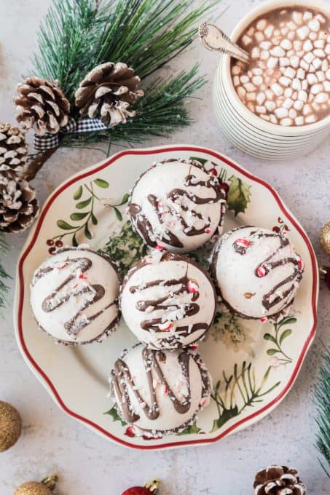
What's the distance from my viewpoint to the pine cone at pixel x=108, y=93? Tell me briefly. Roughly 60.2 cm.
Could you estimate how far the silver spoon at pixel x=221, y=42 is from the camera? Tell me briefly. 60.1 cm.
Depth reading at the black and white checkered ribbon at pixel x=67, y=129? Tell me briefly. About 63.7 cm.
